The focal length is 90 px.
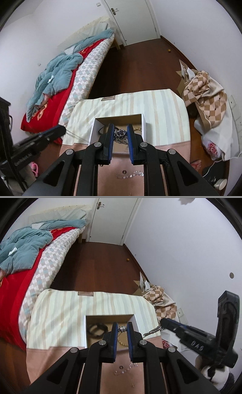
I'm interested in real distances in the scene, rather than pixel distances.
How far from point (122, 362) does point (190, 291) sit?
2.612 feet

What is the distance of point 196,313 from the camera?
0.611 m

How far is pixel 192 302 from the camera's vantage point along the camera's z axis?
0.649m

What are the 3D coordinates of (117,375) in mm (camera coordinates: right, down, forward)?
(-15, 258, 241)

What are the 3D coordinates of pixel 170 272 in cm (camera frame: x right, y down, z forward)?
(53.9, -31.2, 88.7)

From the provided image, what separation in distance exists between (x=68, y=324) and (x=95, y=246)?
189.2cm

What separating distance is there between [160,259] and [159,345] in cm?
102.0

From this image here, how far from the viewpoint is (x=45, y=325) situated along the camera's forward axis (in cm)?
25.2

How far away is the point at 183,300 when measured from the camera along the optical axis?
2.467ft

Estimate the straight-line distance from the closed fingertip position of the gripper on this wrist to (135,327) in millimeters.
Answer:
204

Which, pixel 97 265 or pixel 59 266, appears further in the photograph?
pixel 97 265

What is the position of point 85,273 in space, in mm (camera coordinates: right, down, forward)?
(-463, -341, 1104)

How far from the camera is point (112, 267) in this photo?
1.354 metres

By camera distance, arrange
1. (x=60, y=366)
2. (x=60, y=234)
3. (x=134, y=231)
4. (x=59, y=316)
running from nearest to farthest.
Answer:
(x=60, y=366), (x=59, y=316), (x=60, y=234), (x=134, y=231)

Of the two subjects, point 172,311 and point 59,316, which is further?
point 172,311

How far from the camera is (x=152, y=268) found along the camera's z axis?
1189 millimetres

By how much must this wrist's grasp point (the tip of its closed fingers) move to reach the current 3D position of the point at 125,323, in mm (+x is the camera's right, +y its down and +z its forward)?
(15, 60, 241)

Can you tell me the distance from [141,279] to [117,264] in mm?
680

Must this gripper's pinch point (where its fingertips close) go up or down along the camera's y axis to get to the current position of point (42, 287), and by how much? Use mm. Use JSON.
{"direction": "up", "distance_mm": 104}

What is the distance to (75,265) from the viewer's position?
1137 millimetres

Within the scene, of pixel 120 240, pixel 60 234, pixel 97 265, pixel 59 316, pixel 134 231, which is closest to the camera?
pixel 59 316

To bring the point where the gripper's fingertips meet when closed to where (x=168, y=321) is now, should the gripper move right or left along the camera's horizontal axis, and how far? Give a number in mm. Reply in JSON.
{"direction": "right", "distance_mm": 90}

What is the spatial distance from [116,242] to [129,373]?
7.895 ft

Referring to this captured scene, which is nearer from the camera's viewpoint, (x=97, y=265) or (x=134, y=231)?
(x=97, y=265)

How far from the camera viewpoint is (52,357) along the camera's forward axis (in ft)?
0.642

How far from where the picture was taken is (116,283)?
3.834 ft

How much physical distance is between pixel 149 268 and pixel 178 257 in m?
0.524
